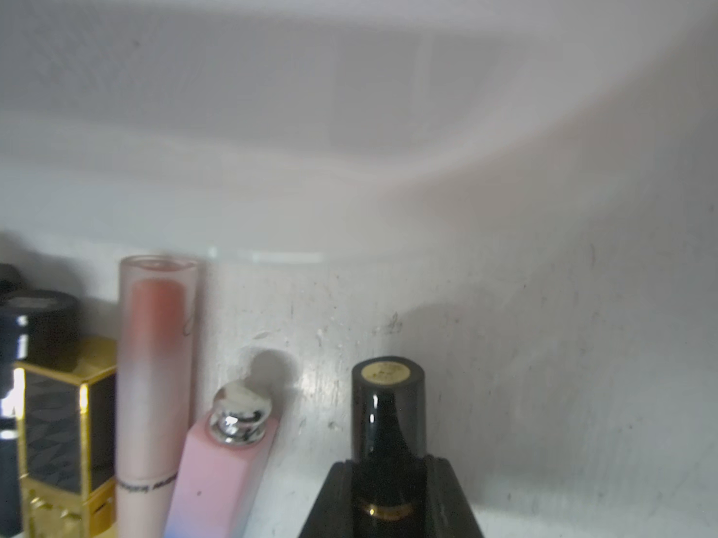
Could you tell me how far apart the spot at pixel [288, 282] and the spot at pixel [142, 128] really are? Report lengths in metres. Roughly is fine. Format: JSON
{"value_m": 0.06}
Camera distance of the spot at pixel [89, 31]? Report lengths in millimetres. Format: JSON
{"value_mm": 92}
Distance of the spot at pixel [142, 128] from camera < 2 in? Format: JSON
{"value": false}
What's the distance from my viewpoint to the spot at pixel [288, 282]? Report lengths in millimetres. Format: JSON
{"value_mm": 96}
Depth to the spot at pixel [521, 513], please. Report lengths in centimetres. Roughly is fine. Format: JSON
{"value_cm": 10}
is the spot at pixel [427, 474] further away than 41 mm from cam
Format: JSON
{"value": true}
